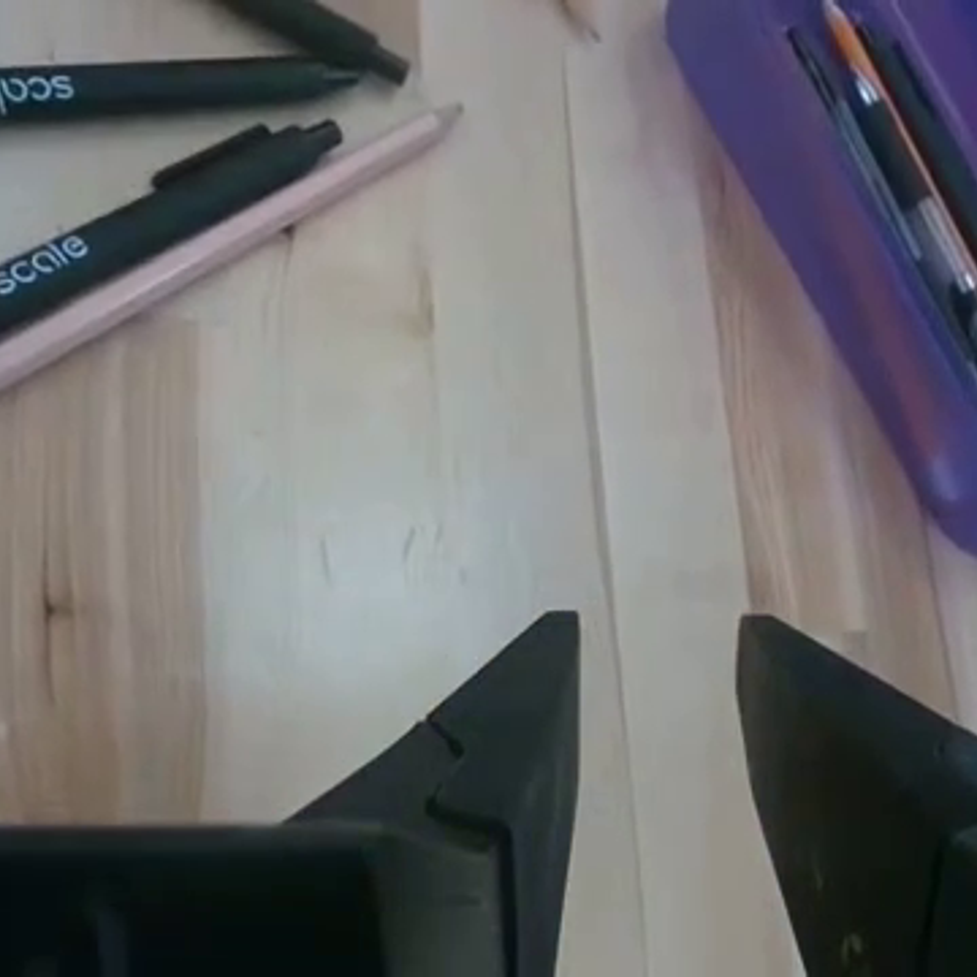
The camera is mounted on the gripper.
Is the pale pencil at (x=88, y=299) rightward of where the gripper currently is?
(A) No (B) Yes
A
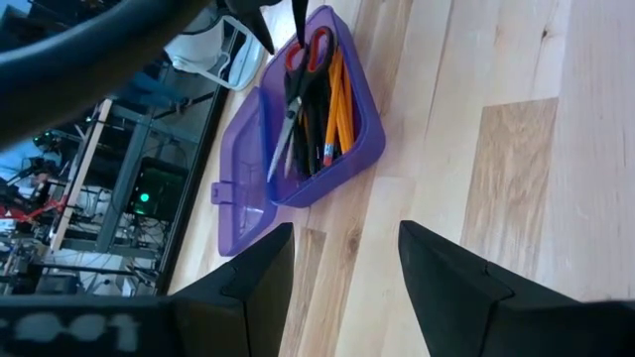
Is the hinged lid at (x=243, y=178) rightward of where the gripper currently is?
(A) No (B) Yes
A
